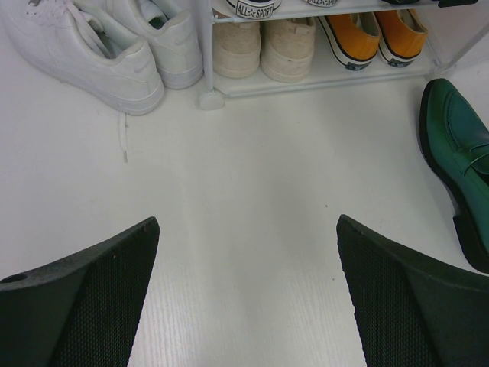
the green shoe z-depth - 42.7 centimetres
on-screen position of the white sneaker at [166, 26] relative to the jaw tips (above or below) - Above
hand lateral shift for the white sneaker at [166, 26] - Left 9.8 centimetres
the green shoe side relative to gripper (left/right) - Right
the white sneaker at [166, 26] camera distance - 36.5 centimetres
